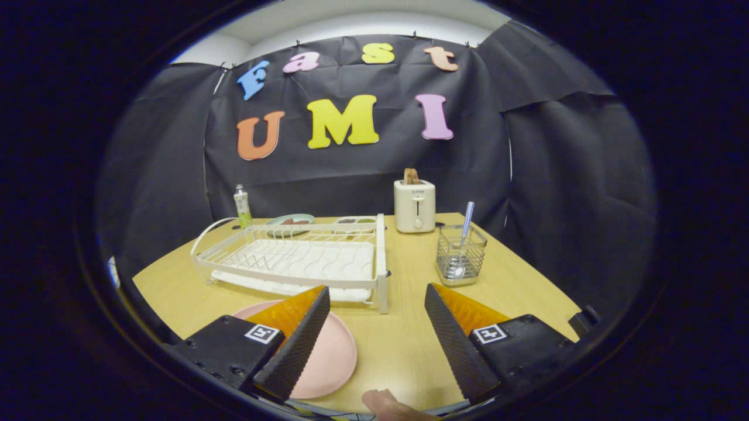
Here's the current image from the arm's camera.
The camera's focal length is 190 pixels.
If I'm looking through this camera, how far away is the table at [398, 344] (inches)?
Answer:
7.7 inches.
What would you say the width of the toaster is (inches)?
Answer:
5.1 inches.
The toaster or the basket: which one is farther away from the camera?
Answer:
The toaster.
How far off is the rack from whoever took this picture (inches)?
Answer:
17.3 inches.
